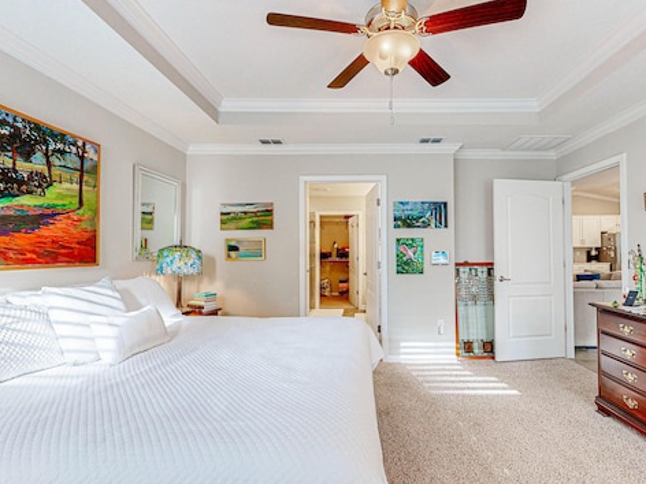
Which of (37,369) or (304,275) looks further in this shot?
(304,275)

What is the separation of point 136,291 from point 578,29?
3.36m

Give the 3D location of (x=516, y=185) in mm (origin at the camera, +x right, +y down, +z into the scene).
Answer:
(2205, -644, 3665)

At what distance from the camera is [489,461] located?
6.27 feet

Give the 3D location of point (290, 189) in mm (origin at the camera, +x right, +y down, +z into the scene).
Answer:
(-340, -600, 3952)

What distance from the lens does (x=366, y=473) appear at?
86 cm

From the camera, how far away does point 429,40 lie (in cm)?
221

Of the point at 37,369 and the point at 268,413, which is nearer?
the point at 268,413

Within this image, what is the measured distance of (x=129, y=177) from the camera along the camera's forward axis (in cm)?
303

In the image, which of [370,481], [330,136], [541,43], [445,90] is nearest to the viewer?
[370,481]

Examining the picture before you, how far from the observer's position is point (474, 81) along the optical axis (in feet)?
8.74

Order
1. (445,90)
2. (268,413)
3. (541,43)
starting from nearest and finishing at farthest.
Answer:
1. (268,413)
2. (541,43)
3. (445,90)

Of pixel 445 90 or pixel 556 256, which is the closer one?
pixel 445 90

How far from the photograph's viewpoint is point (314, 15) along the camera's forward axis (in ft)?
6.71

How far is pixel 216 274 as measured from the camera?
403 cm

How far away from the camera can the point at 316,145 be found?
3850 mm

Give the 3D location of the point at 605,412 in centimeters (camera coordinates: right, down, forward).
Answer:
(209, 126, 232)

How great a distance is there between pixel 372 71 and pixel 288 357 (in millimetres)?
2155

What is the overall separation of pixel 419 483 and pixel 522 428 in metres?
0.97

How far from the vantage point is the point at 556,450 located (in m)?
1.97

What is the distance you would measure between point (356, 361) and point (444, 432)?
1.15m

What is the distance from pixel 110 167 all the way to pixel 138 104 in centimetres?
56

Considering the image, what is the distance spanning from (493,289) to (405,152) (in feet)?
6.28
